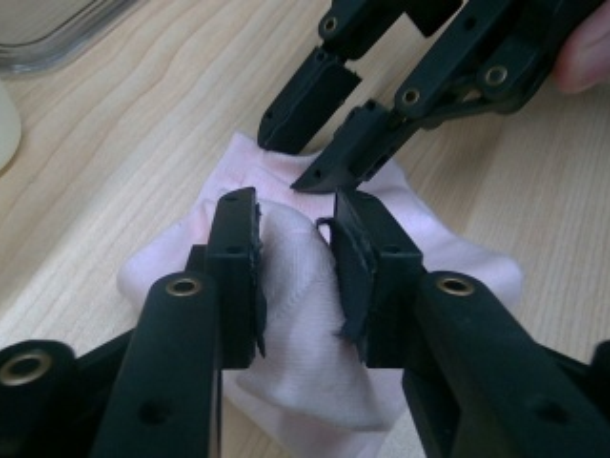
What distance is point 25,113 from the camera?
16.5 centimetres

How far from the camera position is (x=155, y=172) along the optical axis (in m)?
0.159

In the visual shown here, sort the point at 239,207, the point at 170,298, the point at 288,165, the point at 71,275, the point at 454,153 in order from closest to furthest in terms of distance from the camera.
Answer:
the point at 170,298 < the point at 239,207 < the point at 71,275 < the point at 288,165 < the point at 454,153

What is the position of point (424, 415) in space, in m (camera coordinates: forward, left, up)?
(0.065, -0.018, -0.028)

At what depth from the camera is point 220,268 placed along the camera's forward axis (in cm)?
7.1

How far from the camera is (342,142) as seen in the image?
137mm

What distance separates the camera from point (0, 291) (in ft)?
0.420

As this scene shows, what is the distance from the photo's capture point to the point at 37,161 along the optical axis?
0.507ft

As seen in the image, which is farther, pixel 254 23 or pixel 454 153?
pixel 254 23

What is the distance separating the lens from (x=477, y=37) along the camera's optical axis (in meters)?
0.114

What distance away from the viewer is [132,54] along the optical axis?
7.50 inches

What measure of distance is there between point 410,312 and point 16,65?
0.200 meters

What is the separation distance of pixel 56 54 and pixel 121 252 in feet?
0.365

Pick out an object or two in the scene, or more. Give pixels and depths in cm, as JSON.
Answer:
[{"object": "cloth", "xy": [292, 287], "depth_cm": 8.9}]

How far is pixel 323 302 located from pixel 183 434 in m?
0.050

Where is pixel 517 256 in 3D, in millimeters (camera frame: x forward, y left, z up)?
(161, -78, -10)

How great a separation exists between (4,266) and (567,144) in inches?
9.15

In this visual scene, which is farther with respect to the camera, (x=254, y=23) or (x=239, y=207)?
(x=254, y=23)
